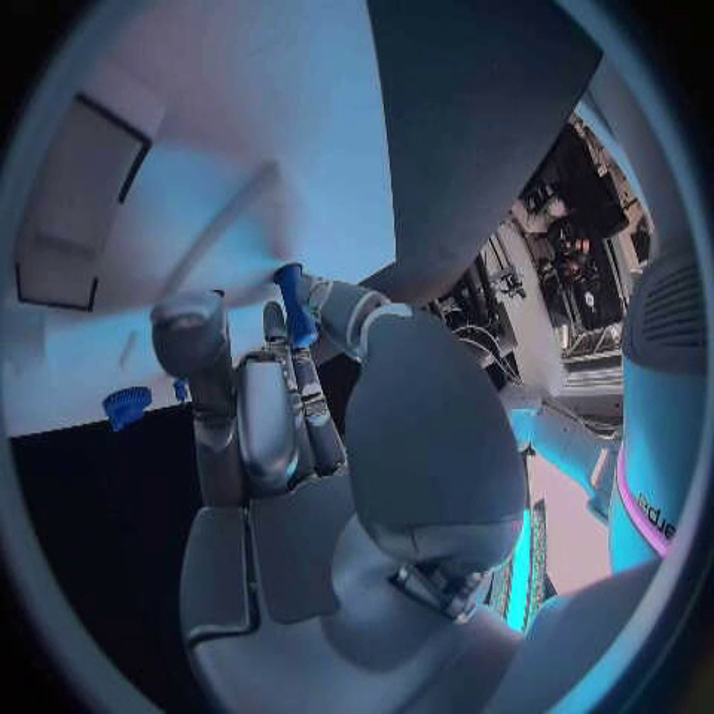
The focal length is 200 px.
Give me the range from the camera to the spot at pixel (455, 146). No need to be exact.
Around 9cm.
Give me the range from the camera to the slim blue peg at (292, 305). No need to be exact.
Around 12cm.
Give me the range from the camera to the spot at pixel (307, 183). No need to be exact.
Around 8cm.
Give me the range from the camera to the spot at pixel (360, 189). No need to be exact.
Around 10cm.
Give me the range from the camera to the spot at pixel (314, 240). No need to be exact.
Around 12cm.
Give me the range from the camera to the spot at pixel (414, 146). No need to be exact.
Around 8cm.
